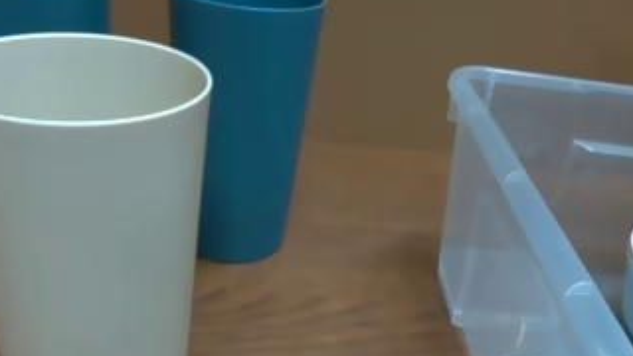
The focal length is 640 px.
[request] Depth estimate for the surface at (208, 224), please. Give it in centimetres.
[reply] 41.0
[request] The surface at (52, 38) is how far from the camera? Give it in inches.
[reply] 10.1
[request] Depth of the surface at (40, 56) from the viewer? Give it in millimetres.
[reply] 258
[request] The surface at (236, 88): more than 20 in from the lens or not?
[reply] No.
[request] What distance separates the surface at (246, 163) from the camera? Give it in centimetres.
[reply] 38.6
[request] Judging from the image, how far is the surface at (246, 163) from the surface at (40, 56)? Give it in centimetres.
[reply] 14.8
